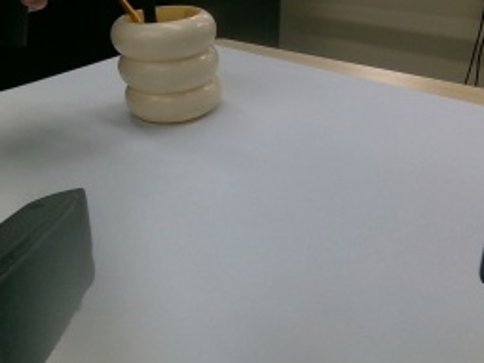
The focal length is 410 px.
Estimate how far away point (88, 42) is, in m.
0.959
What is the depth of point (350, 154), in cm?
34.8
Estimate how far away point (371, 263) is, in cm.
24.3
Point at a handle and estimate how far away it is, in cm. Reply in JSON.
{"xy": [12, 10], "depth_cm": 34.1}
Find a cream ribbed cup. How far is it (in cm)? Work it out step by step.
Position in the image: (167, 59)
Edge pixels: (122, 75), (216, 53)
Size in pixels = sqrt((216 - 122)**2 + (75 - 53)**2) = 97 px
Physical size ~ 9.5 cm
Depth = focal length * physical size / size in pixels = 410 * 9.5 / 97 = 40.2 cm
